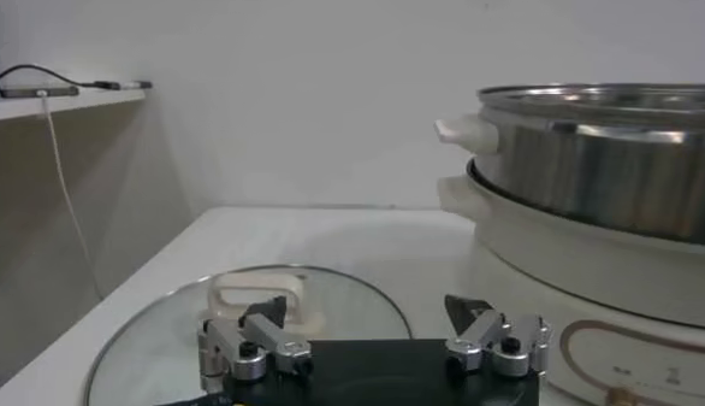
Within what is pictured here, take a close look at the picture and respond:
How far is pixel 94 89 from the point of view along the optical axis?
0.565m

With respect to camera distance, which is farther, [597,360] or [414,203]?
[414,203]

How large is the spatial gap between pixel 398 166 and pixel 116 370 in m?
0.492

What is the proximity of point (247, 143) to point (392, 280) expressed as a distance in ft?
1.213

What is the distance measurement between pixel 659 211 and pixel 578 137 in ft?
0.202

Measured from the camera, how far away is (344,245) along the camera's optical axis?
0.564m

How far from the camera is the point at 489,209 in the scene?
331 millimetres

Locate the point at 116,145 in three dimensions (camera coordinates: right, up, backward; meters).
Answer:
(-0.427, 0.104, -0.704)

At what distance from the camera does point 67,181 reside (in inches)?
28.69

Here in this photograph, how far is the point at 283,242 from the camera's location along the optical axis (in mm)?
573

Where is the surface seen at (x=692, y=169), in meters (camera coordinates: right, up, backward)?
(0.185, 0.018, -0.217)

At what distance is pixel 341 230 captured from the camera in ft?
2.020

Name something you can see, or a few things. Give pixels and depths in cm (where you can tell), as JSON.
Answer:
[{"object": "steamer", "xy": [608, 165], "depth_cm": 24.0}, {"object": "glass lid", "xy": [149, 345]}]

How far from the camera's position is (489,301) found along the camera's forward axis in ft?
1.146

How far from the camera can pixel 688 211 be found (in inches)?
8.77

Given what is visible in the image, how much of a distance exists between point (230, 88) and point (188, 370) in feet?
1.541

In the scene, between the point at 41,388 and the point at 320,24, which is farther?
the point at 320,24
